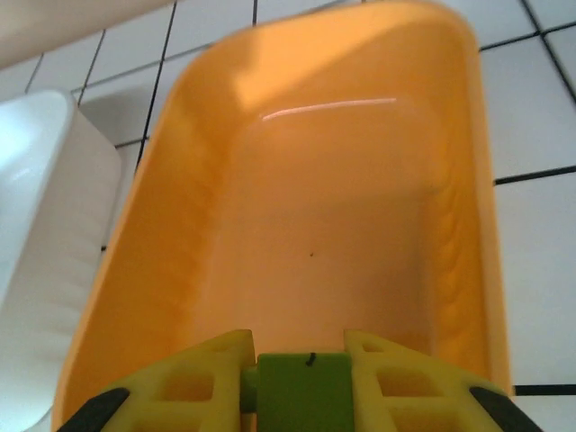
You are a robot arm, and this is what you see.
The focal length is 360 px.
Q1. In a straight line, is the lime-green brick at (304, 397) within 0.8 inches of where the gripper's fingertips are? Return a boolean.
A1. False

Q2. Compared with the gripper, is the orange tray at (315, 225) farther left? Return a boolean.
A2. False

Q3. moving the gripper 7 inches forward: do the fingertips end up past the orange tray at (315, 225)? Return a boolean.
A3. True

